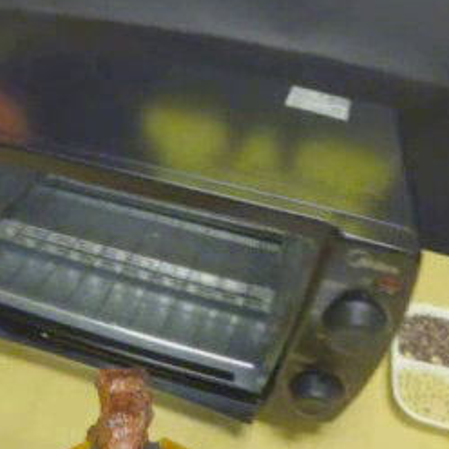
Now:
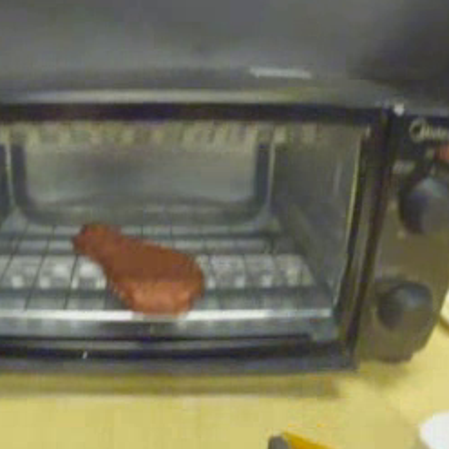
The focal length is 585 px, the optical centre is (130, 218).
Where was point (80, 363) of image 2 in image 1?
[40, 341]
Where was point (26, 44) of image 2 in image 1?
out of view
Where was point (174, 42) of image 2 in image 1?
[272, 16]
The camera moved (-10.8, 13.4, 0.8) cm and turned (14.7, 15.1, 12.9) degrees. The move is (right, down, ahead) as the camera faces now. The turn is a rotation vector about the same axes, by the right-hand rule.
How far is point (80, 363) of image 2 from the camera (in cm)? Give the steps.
In image 1: (40, 341)
Lens distortion: too large to triangulate
Depth by eye ≈ 34.8 cm
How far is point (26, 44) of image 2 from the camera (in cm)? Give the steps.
In image 1: out of view, so can't triangulate
Depth by eye ≈ 66.0 cm
